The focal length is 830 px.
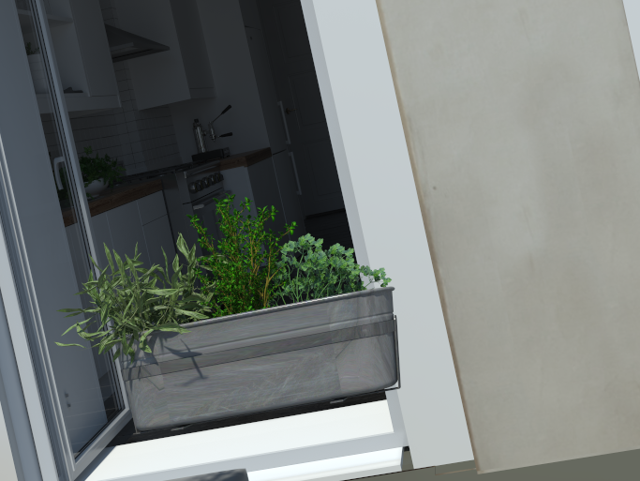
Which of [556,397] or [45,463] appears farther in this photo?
[45,463]

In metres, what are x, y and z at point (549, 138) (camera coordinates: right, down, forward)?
(0.62, -0.27, 2.19)

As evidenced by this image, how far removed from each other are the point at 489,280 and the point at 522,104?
49 centimetres

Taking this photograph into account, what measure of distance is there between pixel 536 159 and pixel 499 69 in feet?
0.86

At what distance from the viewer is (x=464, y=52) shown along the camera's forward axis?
2.18m

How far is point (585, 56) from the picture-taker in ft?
7.00

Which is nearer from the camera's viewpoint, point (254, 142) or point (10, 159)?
point (254, 142)

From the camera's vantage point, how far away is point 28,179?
31.9 feet

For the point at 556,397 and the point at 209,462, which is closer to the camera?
the point at 556,397

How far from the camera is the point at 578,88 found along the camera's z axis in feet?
7.06

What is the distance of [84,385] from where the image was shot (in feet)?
28.8

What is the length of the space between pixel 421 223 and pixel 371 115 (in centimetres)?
34

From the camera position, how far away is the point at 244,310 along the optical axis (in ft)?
4.68

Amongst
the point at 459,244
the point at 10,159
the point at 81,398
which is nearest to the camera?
the point at 459,244

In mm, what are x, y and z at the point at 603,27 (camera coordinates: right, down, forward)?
(755, -560, 2111)

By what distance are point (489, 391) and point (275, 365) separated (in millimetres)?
1138

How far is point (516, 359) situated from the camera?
232cm

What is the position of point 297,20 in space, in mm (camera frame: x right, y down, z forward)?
(-235, -2246, 8259)

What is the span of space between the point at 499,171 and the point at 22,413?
5.59ft

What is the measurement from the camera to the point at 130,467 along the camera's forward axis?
2997 mm

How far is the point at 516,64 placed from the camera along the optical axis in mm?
2164

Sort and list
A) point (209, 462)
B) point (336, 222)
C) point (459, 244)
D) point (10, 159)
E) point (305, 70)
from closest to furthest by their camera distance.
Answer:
1. point (459, 244)
2. point (209, 462)
3. point (336, 222)
4. point (305, 70)
5. point (10, 159)

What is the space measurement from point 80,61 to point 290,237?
7.94ft
